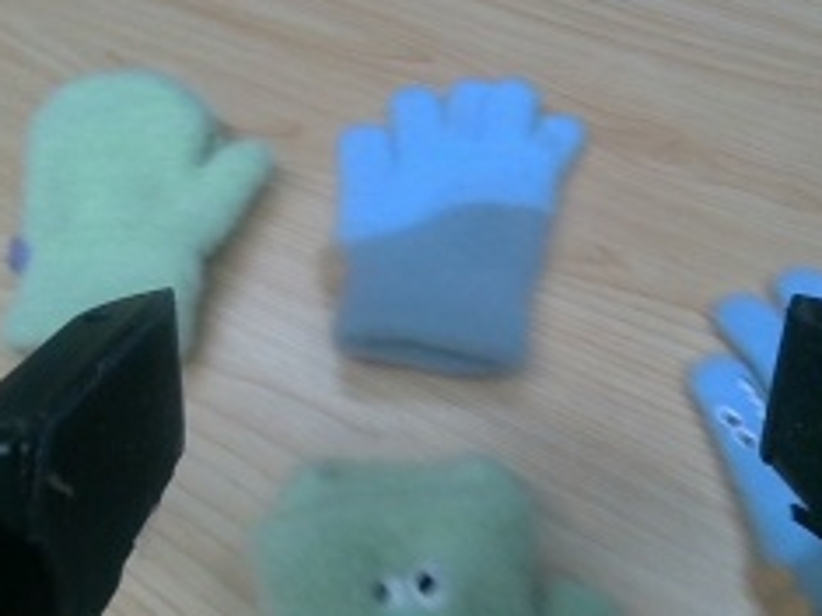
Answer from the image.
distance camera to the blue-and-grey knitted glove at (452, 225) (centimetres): 24.9
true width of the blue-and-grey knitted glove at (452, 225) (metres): 0.071
